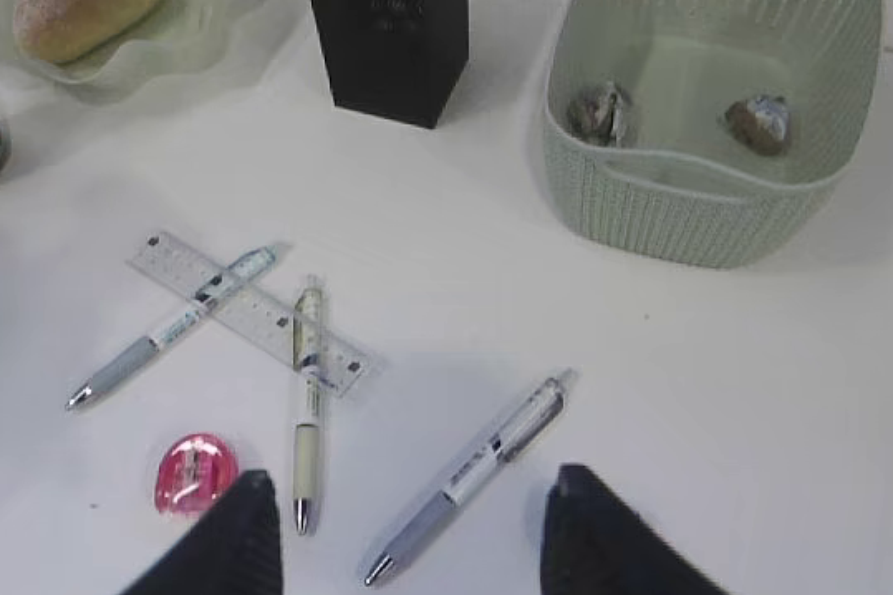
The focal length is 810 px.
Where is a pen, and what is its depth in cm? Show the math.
Location: (486, 458)
Edges: (366, 576), (574, 371)
Span in the image = sqrt((574 - 366)^2 + (576 - 371)^2) = 292 px
Real span: about 14.9 cm
Distance = focal length * real span / span in the image = 810 * 14.9 / 292 = 41.3 cm
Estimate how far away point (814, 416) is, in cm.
40.6
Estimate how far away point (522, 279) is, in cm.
46.0
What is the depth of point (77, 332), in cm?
46.6
